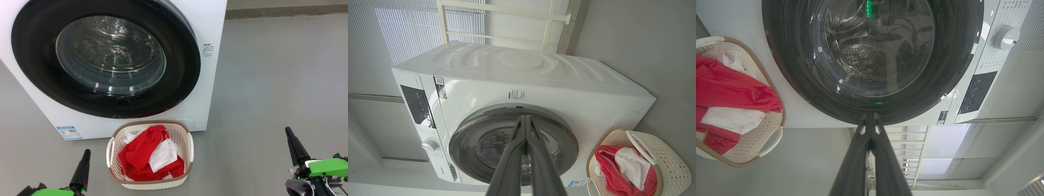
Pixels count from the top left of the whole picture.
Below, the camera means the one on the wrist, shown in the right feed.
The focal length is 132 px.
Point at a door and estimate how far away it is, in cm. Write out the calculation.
Location: (785, 68)
Edges: (776, 62), (968, 62)
Span in pixels = 968 − 776 = 192 px
Real span ≈ 48.3 cm
Distance from the camera = focal length × real span / span in pixels = 132 × 48.3 / 192 = 33.2 cm
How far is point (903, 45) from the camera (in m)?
0.354
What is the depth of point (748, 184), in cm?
47.3
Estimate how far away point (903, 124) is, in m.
0.465
